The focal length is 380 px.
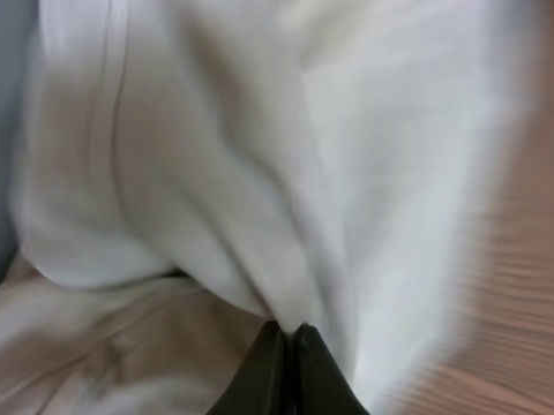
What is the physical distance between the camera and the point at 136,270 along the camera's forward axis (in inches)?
7.98

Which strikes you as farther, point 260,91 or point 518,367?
point 518,367

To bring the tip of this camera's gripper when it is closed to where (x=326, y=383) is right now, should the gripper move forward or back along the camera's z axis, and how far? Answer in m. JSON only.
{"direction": "back", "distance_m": 0.032}

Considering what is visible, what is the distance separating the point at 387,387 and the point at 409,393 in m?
0.020

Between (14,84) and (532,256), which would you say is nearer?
(14,84)

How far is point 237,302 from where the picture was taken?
0.208 metres

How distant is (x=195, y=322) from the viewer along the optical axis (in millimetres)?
203

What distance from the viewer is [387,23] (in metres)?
0.251

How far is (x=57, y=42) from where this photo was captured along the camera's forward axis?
0.215 meters

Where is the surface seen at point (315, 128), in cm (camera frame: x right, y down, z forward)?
(2.5, -5.0, 23.7)

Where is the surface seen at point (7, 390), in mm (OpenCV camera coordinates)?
(-132, 90, 187)

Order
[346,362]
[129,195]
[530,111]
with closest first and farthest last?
[129,195]
[346,362]
[530,111]

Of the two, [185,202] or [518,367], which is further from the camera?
[518,367]

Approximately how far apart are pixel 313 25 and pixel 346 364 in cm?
21.7

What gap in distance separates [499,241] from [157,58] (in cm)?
26.2

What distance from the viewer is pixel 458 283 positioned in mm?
264

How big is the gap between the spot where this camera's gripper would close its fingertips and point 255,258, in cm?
11.9

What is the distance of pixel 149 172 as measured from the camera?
21.1 centimetres

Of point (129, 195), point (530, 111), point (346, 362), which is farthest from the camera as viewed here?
point (530, 111)

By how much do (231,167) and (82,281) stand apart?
100mm

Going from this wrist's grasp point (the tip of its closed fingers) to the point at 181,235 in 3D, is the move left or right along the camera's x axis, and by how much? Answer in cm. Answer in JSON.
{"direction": "left", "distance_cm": 5.5}

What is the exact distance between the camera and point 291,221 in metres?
0.222

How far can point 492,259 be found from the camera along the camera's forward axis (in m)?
0.266

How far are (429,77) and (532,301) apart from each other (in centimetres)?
18.3

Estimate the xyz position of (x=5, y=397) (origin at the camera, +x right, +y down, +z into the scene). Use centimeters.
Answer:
(-13.1, 9.2, 18.5)

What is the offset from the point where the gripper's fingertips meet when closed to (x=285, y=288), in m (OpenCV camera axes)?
(0.002, 0.012, 0.118)

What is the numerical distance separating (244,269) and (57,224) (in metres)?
0.100
